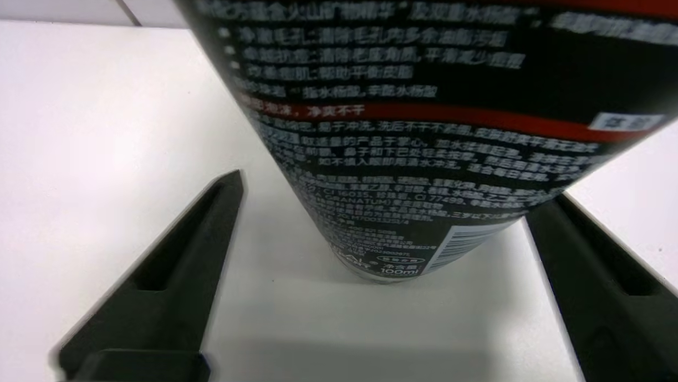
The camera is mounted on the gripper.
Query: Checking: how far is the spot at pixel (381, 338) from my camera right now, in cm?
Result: Approx. 13.1 cm
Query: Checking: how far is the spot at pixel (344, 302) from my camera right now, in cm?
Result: Approx. 13.5 cm
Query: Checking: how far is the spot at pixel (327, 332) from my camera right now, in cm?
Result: Approx. 13.2 cm
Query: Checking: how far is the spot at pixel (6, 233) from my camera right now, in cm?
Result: Approx. 14.9 cm
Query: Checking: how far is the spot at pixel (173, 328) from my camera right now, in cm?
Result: Approx. 7.2 cm
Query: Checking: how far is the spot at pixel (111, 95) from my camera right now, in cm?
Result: Approx. 16.9 cm
